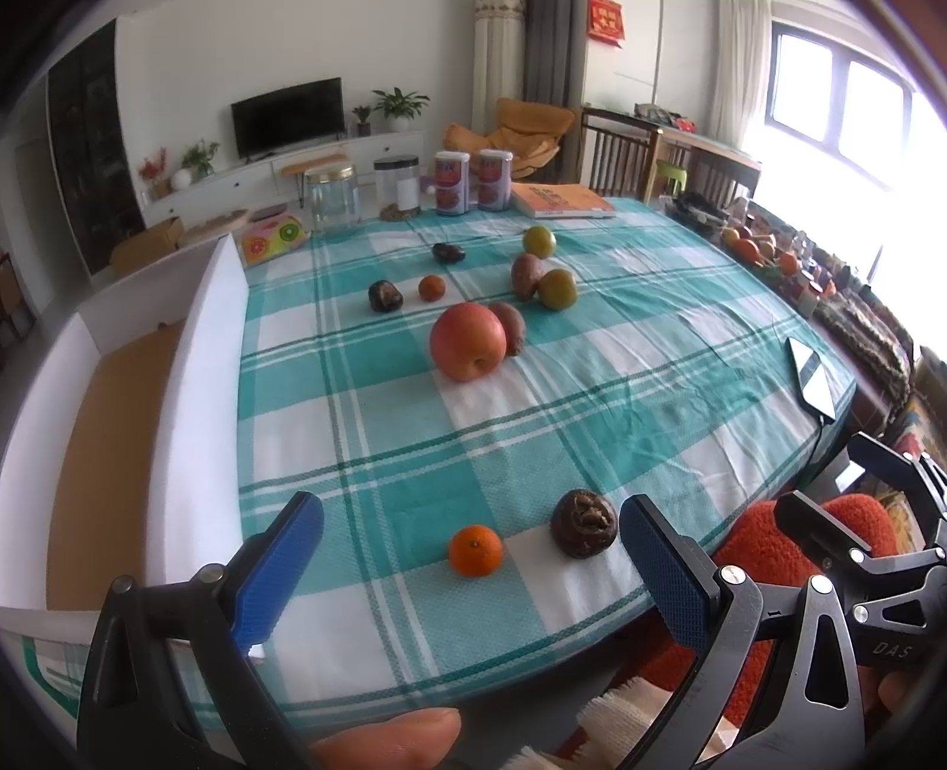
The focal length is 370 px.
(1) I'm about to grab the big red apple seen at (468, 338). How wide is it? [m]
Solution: Approximately 0.066 meters
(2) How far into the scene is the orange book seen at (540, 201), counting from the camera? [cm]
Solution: Approximately 64.0 centimeters
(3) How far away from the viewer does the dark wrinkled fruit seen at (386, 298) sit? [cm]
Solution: Approximately 40.1 centimeters
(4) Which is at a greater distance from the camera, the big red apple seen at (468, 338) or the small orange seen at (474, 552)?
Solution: The big red apple
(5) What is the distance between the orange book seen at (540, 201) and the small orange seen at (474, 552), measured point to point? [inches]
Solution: Approximately 25.7 inches
